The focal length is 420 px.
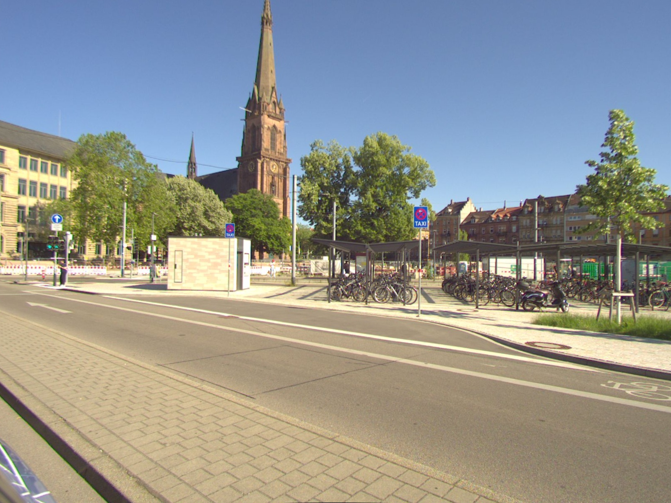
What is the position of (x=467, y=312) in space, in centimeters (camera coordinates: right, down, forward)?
(481, 214, 1514)

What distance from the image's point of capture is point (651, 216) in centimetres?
1092

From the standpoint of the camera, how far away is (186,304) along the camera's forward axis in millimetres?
16053

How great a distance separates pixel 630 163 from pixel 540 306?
5.90m

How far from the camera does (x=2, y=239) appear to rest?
217 ft

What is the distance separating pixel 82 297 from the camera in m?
19.2

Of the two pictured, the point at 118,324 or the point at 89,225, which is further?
the point at 89,225

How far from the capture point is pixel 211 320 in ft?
38.5

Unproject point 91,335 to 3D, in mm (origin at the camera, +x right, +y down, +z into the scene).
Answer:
(-4864, 1628, 8380)

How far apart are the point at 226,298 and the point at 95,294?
7133 mm

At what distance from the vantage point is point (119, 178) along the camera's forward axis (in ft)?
202

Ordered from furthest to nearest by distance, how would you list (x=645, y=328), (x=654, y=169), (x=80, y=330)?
(x=654, y=169) → (x=645, y=328) → (x=80, y=330)

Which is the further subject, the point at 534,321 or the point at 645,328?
the point at 534,321

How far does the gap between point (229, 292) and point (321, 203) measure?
41173mm

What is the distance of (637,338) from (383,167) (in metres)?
53.2

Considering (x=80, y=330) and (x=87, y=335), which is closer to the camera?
(x=87, y=335)

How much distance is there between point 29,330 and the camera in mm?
8095

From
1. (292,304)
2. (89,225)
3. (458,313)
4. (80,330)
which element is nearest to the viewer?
(80,330)

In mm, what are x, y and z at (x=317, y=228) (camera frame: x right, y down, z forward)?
(-2672, -3324, 61254)

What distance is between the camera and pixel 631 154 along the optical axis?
1119 cm

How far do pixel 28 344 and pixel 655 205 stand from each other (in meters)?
13.9

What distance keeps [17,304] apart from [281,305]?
9.43 m

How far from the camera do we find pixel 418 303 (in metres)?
17.8
